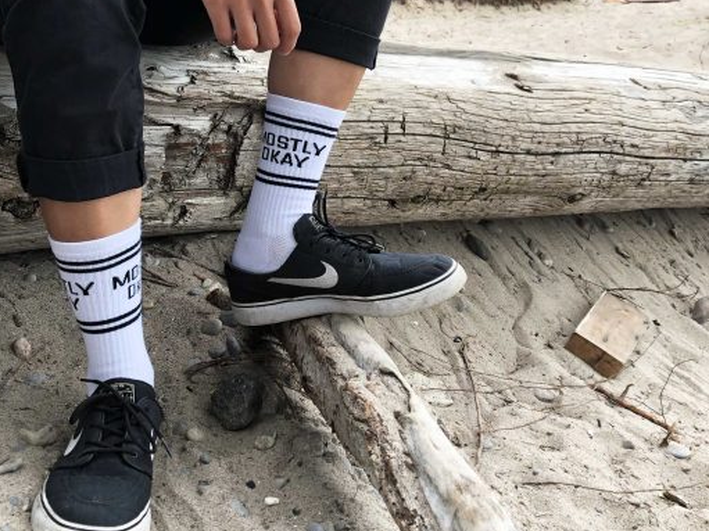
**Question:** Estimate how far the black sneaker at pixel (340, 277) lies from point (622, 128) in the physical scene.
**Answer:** The distance is about 0.75 metres.

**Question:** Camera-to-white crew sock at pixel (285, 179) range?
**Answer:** Close to 1.60 metres.

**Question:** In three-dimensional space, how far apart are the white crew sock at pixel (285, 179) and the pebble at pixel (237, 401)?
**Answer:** It comes to 0.27 metres.

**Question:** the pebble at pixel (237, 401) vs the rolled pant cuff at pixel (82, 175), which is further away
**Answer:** The pebble is more distant.

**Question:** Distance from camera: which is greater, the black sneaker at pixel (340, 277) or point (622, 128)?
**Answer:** Point (622, 128) is more distant.

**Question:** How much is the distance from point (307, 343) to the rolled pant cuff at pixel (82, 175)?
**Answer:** Straight line: 0.41 metres.

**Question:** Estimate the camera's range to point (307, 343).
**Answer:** It's about 1.62 metres away.

